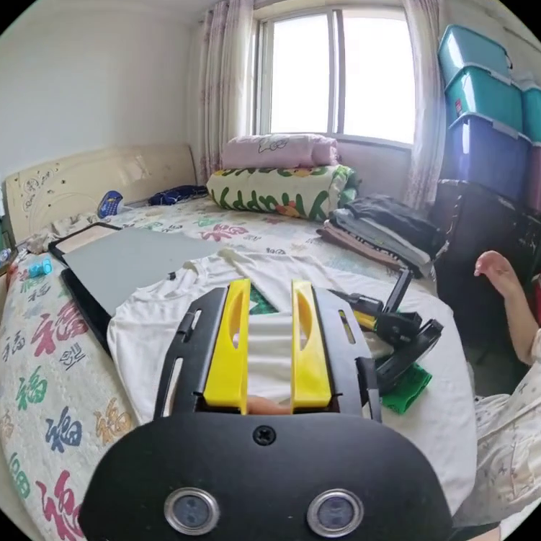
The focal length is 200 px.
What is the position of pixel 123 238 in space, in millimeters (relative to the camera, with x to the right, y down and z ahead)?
(-1433, -319, 1653)

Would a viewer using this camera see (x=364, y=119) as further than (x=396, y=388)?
Yes

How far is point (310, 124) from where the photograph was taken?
310.7 centimetres

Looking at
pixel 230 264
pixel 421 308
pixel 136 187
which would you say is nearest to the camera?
pixel 421 308

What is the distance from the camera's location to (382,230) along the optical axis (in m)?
1.30

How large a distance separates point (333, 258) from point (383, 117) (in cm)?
295.4

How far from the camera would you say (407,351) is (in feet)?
1.44

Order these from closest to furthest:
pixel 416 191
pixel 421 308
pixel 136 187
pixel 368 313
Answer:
1. pixel 368 313
2. pixel 421 308
3. pixel 416 191
4. pixel 136 187

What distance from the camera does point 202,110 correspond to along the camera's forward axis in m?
3.22

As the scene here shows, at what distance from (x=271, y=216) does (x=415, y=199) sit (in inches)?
76.91

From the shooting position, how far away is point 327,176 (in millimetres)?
1965

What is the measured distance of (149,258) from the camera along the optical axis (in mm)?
1234

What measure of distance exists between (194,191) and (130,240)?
2579 mm

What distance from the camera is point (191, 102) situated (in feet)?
11.04

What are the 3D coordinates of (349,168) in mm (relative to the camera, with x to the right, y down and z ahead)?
(963, -1253, 2202)

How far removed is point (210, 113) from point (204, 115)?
0.629 feet

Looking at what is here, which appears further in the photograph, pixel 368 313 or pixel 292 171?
pixel 292 171

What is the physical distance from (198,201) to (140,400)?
3.39m

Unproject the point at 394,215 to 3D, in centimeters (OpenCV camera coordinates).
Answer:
(90.3, -40.9, 128.3)

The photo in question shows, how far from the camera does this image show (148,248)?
4.624 feet

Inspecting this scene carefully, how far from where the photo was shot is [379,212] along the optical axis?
1327mm

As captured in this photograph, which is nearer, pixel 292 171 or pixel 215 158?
pixel 292 171

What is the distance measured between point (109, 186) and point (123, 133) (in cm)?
106.3
